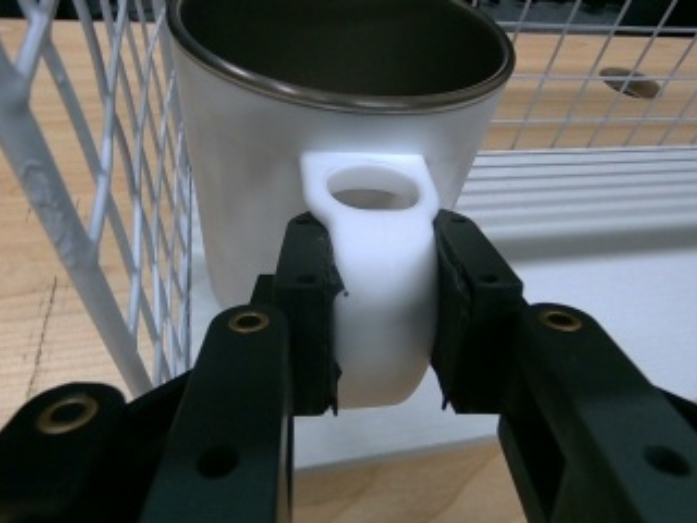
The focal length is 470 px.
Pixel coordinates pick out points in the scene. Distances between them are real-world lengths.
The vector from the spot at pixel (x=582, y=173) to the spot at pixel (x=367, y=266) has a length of 22.5 cm.
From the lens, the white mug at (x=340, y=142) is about 10.6 cm away.
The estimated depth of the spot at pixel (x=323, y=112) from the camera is 10.0 cm.
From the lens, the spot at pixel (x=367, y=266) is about 8.9 cm away.
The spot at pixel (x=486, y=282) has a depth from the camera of 7.8 cm.
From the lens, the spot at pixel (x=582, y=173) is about 26.7 cm away.
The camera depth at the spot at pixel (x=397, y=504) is 15.6 cm.
